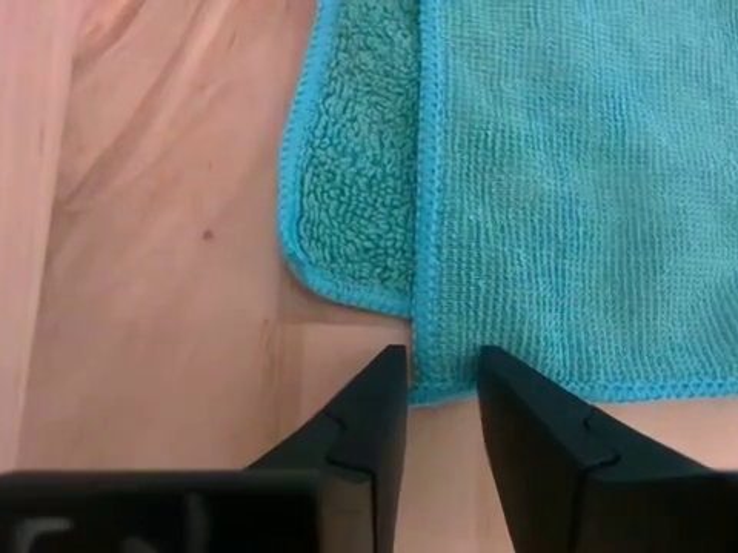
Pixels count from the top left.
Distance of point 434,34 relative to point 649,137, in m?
0.057m
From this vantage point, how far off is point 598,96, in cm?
11.6cm
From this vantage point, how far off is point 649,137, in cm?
11.6cm
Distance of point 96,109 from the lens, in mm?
103mm
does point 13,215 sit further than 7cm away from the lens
yes
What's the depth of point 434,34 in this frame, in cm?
11.4cm
